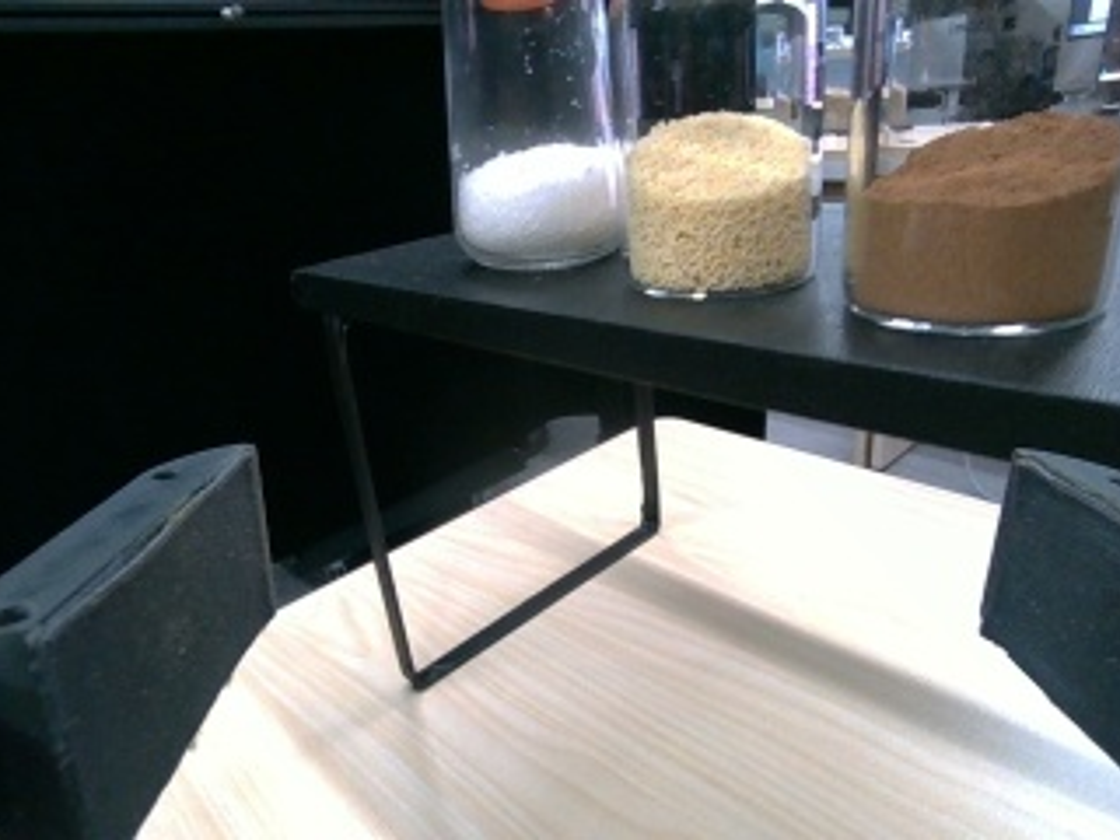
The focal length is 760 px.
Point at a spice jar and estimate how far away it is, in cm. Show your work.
Location: (719, 85)
Endpoints: (628, 150), (817, 150)
Size in the image = 817 - 628 = 189 px
Physical size: about 5.2 cm
Depth = focal length * physical size / size in the image = 760 * 5.2 / 189 = 20.9 cm
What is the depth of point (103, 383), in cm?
109.1
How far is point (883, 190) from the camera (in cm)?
17.0
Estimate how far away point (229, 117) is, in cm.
111.3
